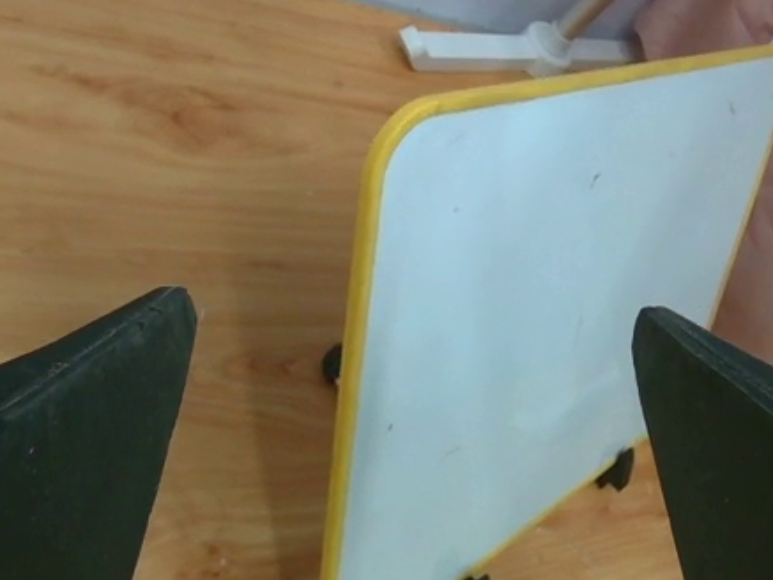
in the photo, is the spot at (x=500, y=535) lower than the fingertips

Yes.

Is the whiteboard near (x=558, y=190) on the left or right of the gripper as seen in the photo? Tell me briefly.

Pretty sure it's right.

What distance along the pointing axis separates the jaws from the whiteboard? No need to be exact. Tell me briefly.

The whiteboard: 136 mm.

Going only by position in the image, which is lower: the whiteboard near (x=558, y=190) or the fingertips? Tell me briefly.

In the image, the fingertips appear lower than the whiteboard near (x=558, y=190).

